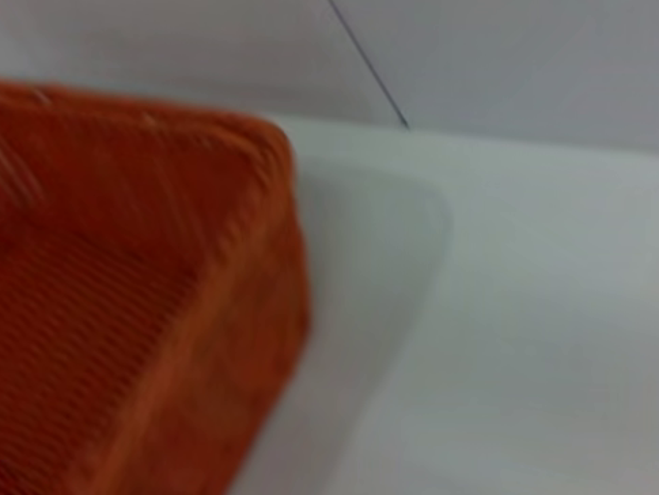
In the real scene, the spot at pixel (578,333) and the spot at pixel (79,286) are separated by 10.9 inches, point to point.
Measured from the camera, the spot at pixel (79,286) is 18.3 inches away.
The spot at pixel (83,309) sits 17.8 inches from the camera.
